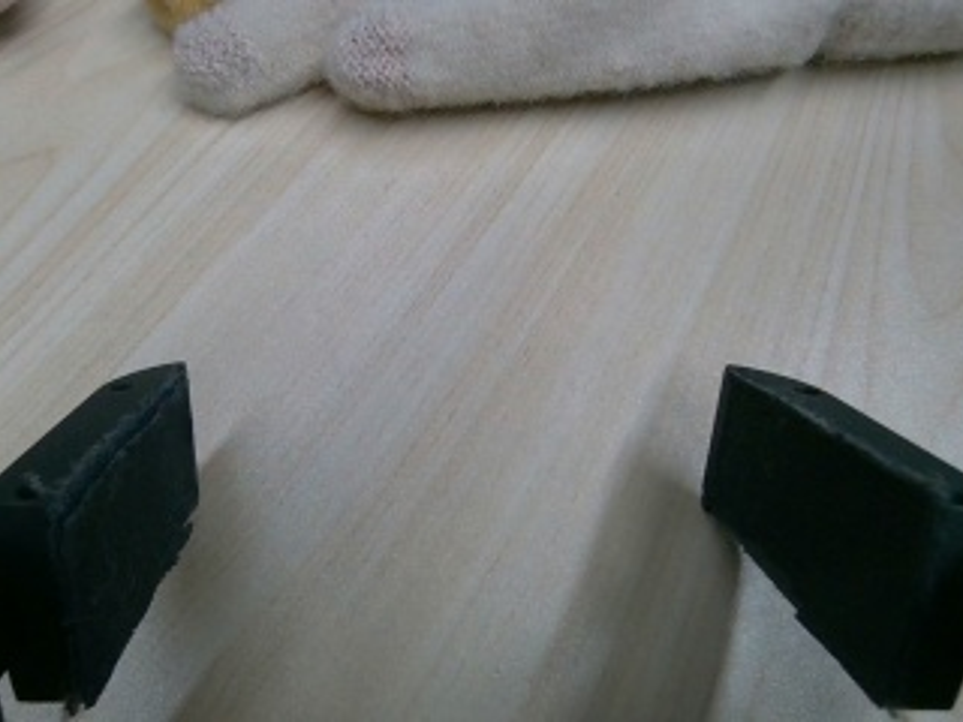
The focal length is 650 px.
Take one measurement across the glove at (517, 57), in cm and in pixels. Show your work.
Physical span ≈ 17.0 cm
Endpoints: (179, 57), (916, 57)
Span in the image = 916 − 179 = 737 px
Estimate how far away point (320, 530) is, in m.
0.100
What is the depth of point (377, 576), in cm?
9.7
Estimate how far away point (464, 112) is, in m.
0.143
